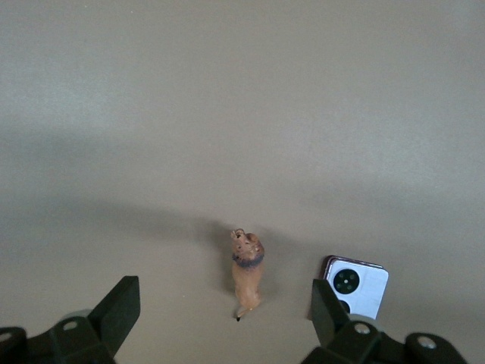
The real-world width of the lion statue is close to 3.0 cm.
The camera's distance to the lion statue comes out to 29.2 cm.
